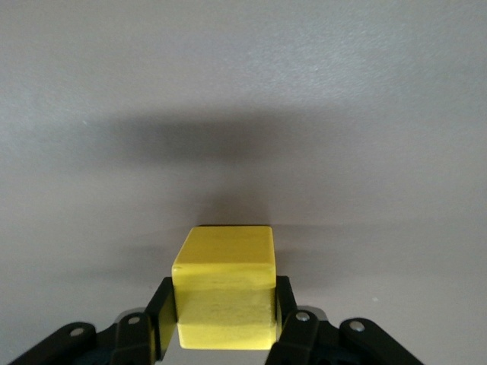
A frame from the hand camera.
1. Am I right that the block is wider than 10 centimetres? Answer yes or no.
No.
